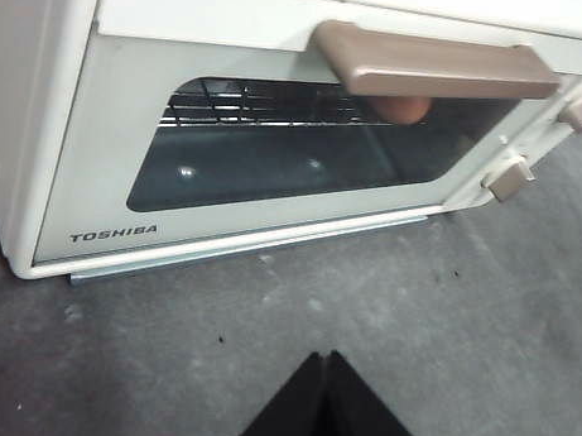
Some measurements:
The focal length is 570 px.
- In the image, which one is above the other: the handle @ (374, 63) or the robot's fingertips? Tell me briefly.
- The handle @ (374, 63) appears above the robot's fingertips in the image.
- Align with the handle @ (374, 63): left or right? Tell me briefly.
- The handle @ (374, 63) lies to the gripper's right.
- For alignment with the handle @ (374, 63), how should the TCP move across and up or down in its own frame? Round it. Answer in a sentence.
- Move the gripper 2 cm to the right and 6 cm up.
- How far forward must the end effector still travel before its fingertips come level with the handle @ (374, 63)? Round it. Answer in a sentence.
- The along-axis distance from the fingertips to the handle @ (374, 63) works out to 10 cm.
